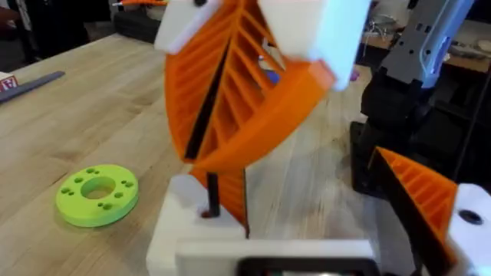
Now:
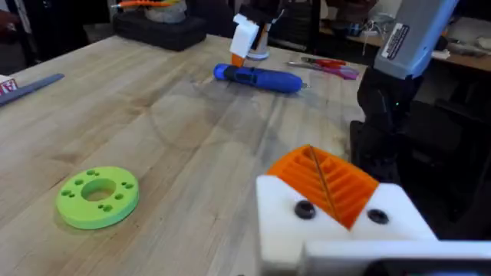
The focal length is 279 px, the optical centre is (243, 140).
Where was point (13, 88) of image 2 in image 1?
[13, 85]
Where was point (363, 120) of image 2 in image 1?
[363, 121]
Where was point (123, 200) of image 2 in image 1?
[123, 198]
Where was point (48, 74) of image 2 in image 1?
[48, 72]
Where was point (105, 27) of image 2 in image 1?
[106, 26]
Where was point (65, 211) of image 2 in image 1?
[64, 209]
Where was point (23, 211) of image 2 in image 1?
[22, 208]
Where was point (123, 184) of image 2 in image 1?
[122, 182]
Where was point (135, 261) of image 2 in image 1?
[134, 259]
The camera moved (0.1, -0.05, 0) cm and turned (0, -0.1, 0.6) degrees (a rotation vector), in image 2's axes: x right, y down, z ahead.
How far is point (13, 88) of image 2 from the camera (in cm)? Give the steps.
Same point in image 1: (13, 85)
Lens distortion: small
Without the rotation = (13, 85) rotated by (0, 0.1, -0.6) degrees = (13, 87)
Shift in y = 87 - 88 = -1 px, too small to triangulate
Depth by eye: about 51.6 cm
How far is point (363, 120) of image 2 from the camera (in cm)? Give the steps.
Same point in image 1: (363, 121)
Lens distortion: small
Without the rotation = (363, 121) rotated by (0, 0.1, -0.6) degrees = (363, 120)
Shift in x = 363 - 363 = 0 px, too small to triangulate
Depth by eye: about 58.5 cm
